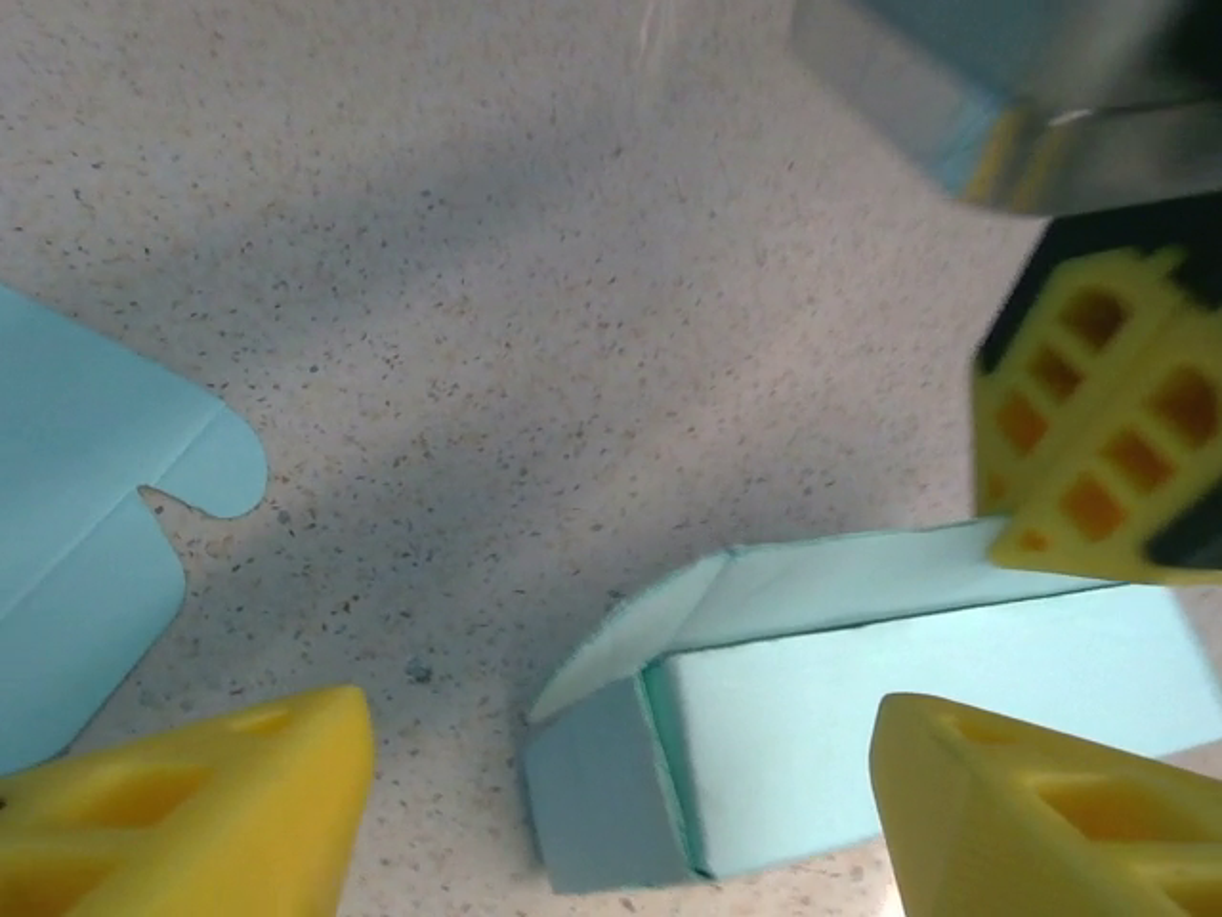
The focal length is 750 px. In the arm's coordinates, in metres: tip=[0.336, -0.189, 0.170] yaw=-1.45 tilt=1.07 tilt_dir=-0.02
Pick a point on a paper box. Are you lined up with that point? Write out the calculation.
Paper box: at (697, 749)
Going straight down, the gripper lands at: (499, 849)
Gap right in the image ~ 0.023 m
Gap up in the image ~ 0.007 m
Image right, in the arm's axes = (cos(yaw), sin(yaw)) = (cos(-1.45), sin(-1.45)) = (0.121, -0.993)
Image up, in the arm's axes = (-sin(yaw), cos(yaw)) = (0.993, 0.121)
Move = gap right * image right + gap up * image up = 0.023 * (0.121, -0.993) + 0.007 * (0.993, 0.121) = (0.010, -0.022) m
New position = tip + move = (0.336, -0.189) + (0.010, -0.022) = (0.346, -0.211) m
Length of the move = sqrt(0.010**2 + (-0.022)**2) = 0.024 m
Lined up (within 0.02 m)? 0.024 >= 0.02, so no
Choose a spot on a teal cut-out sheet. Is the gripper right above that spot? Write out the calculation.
Teal cut-out sheet: at (100, 425)
Going straight down, the gripper lands at: (499, 849)
Gap right in the image ~ -0.149 m
Gap up in the image ~ 0.123 m
Image right, in the arm's axes = (cos(yaw), sin(yaw)) = (cos(-1.45), sin(-1.45)) = (0.121, -0.993)
Image up, in the arm's axes = (-sin(yaw), cos(yaw)) = (0.993, 0.121)
Move = gap right * image right + gap up * image up = -0.149 * (0.121, -0.993) + 0.123 * (0.993, 0.121) = (0.104, 0.163) m
New position = tip + move = (0.336, -0.189) + (0.104, 0.163) = (0.440, -0.026) m
Length of the move = sqrt(0.104**2 + 0.163**2) = 0.193 m
Lined up (within 0.02 m)? 0.193 >= 0.02, so no
